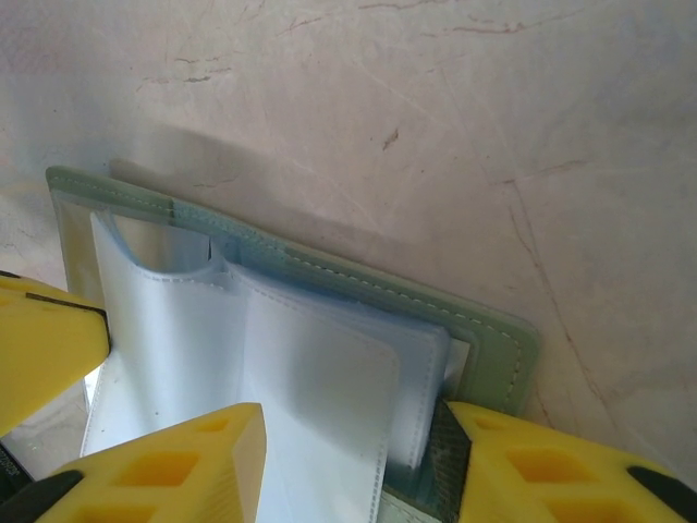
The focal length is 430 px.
**which is nearer, the point at column 255, row 491 or the point at column 180, row 203
Answer in JSON.**
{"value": "point at column 255, row 491"}

**Guess how far the point at column 292, row 111 is from the lens. Give it in cm. A rough figure will do. Answer in JSON.**
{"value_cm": 9}

**is the camera less than 5 centimeters away from the point at column 310, row 415
Answer in JSON.**
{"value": false}

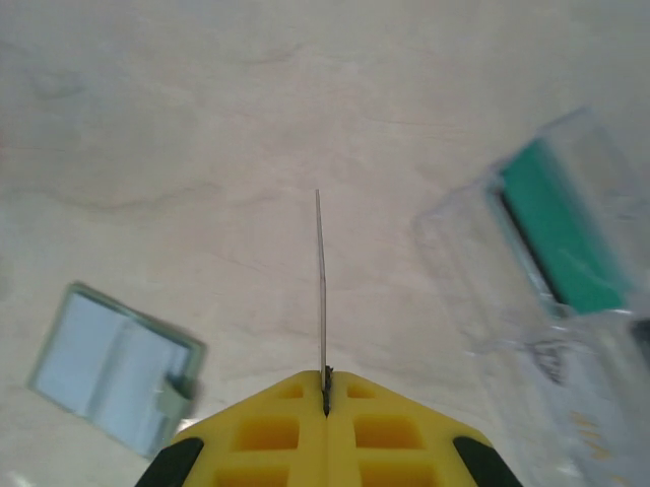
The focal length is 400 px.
**which is nearer, the point at column 286, row 230 or the point at column 222, row 16
Answer in JSON.**
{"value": "point at column 286, row 230"}

**Guess how far the point at column 412, row 237 is from the lens. Give it in cm. A rough figure will do. Answer in JSON.**
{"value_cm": 30}

**is the camera less than 100 centimeters away from the point at column 15, row 114
Answer in JSON.**
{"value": true}

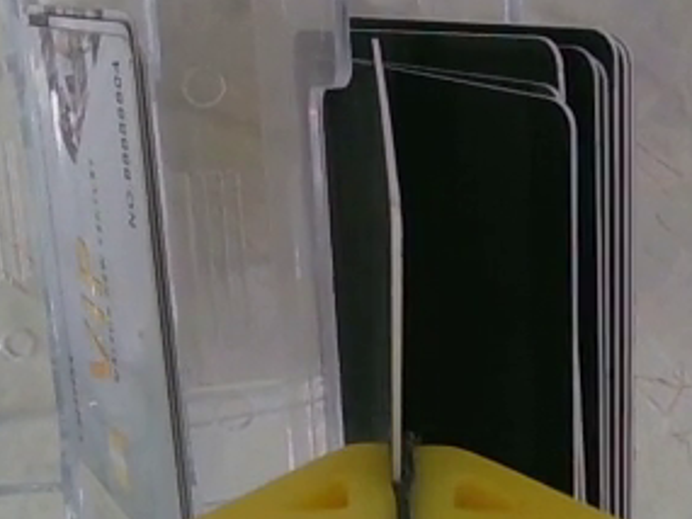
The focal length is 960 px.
**which is nearer, the point at column 532, row 301 or the point at column 44, row 381
Answer in JSON.**
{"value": "point at column 532, row 301"}

**Guess how far the point at column 583, row 243 is from the lens. Give it in cm. A rough figure will do. Answer in JSON.**
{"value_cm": 10}

**is the camera less than 10 centimeters away from the point at column 688, row 517
Answer in JSON.**
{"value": false}

